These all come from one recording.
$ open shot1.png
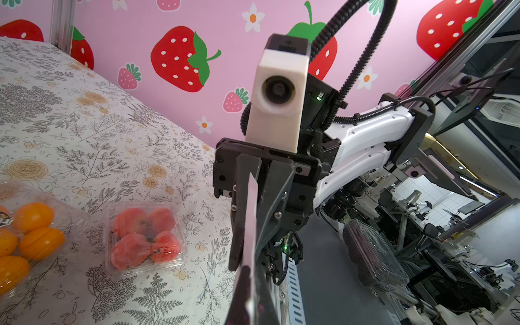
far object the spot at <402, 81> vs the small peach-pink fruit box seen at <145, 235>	the spot at <402, 81>
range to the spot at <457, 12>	0.458m
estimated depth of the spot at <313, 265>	0.447m
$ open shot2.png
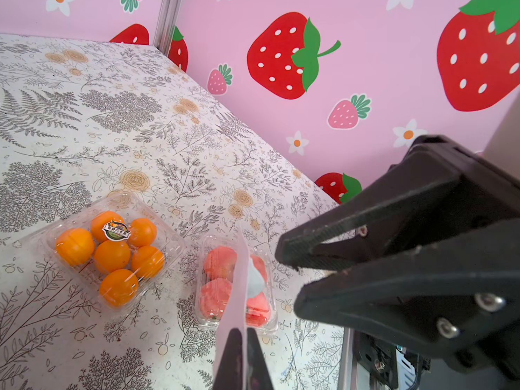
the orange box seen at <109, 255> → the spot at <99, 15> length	0.565m
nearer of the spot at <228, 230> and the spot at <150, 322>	the spot at <150, 322>
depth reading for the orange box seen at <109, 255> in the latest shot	0.216m
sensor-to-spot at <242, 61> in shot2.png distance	0.630m
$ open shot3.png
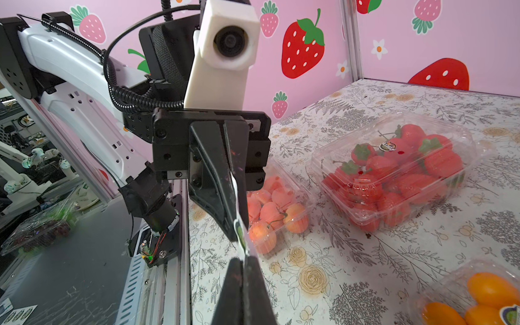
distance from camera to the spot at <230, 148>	0.160m
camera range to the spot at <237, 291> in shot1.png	0.074m
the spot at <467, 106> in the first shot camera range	0.457m
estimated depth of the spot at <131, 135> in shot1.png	0.437m
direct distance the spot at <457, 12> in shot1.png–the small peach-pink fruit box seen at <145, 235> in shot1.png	0.826m
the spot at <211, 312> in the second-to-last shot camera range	0.228m
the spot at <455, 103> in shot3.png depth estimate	0.515m
